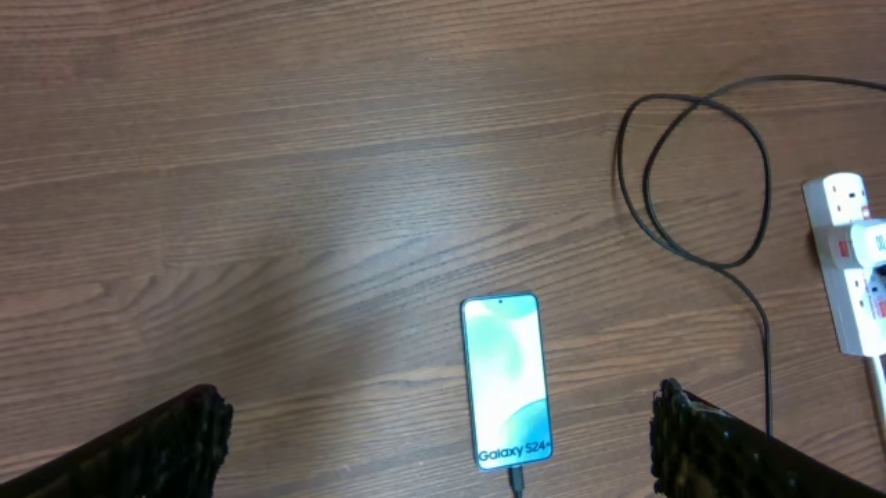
If an outpainting tool extended the scene outward past the white adapter at x=850, y=234, away from the phone at x=500, y=317, which border would grow, left or right?
Options: right | left
Answer: right
Sweeping your gaze from the left side of the picture, which of the white adapter at x=850, y=234 or the phone at x=500, y=317 would you notice later?
Options: the phone | the white adapter
Answer: the white adapter
